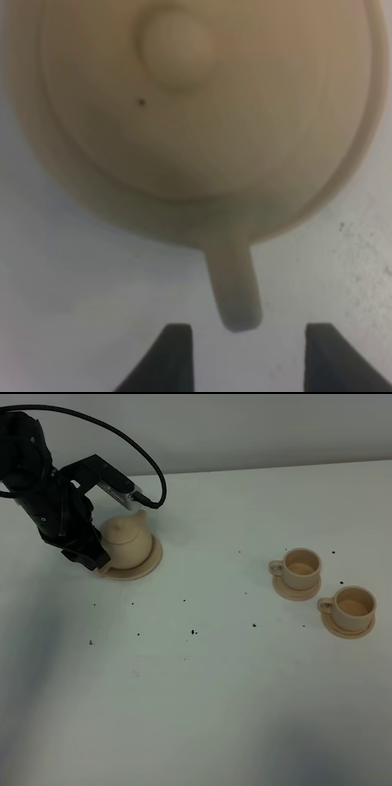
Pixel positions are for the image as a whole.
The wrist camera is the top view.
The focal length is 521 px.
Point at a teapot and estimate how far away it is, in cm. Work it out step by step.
Position in the image: (193, 103)
Endpoints: (43, 166), (358, 166)
Apparent span = 358 - 43 = 315 px
Actual span ≈ 10.7 cm
Depth = focal length · actual span / apparent span = 521 · 10.7 / 315 = 17.7 cm
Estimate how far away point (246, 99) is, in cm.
16.5
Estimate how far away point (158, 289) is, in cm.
19.1
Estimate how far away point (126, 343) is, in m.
0.196
